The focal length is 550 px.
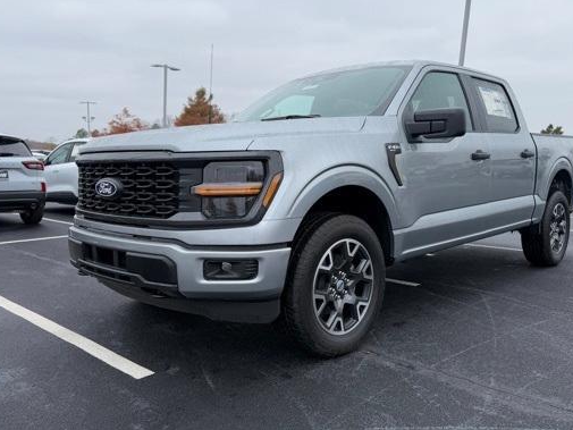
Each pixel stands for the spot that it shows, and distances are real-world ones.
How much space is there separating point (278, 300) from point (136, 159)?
113 cm

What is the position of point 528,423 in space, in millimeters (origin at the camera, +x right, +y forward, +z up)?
(1126, 2536, -972)

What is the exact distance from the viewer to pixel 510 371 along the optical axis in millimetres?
3124

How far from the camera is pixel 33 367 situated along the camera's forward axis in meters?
3.26

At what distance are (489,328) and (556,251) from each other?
2655mm

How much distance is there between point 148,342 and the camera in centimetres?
365

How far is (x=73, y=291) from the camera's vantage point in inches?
195

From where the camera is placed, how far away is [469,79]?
15.8 feet

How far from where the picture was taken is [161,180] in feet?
9.99

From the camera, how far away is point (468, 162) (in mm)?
4352

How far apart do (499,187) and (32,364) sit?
3914 millimetres

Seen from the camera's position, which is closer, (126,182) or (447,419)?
(447,419)

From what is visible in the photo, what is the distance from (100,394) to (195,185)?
3.95 feet

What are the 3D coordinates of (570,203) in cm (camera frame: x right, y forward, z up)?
(325, 623, 13)

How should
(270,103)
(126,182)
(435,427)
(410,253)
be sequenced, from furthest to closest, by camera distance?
(270,103), (410,253), (126,182), (435,427)

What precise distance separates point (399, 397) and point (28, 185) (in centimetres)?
782

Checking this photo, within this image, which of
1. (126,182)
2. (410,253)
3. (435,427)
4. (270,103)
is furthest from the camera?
(270,103)

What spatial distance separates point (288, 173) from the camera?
2.94 m

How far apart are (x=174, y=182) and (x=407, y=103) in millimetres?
1824

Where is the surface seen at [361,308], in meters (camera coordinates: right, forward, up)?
(0.48, 3.49, -0.59)

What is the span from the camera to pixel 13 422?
2.60 m

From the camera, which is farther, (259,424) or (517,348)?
(517,348)
